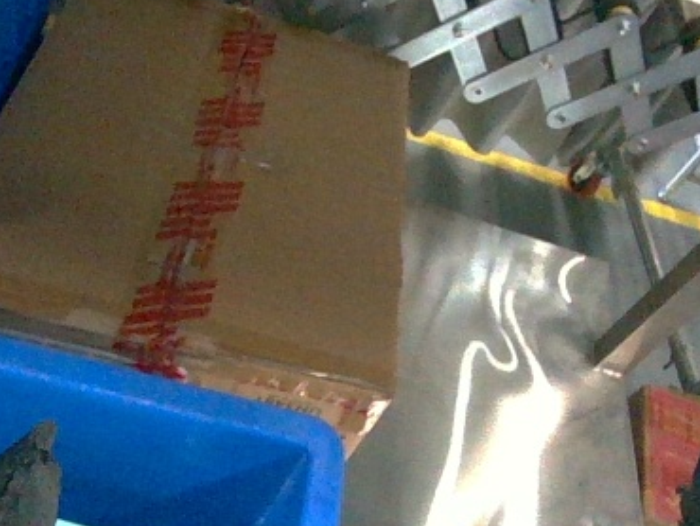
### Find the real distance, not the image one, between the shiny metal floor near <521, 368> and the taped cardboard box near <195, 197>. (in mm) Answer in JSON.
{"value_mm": 458}

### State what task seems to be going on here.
It looks like items are being handled or packed around a blue bin and a cardboard box, though the exact task isn't clear.

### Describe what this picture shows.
A cardboard box sealed with red-marked tape sits beside a blue plastic bin, next to a shiny metal surface, a yellow floor line and a folding metal lattice on a caster.

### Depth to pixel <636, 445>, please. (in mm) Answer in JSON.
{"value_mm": 969}

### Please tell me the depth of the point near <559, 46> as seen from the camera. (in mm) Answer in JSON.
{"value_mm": 905}

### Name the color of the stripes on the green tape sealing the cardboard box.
The tape on the cardboard box isn't green; it is clear with red markings.

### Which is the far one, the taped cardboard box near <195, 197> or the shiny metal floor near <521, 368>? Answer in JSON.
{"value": "shiny metal floor"}

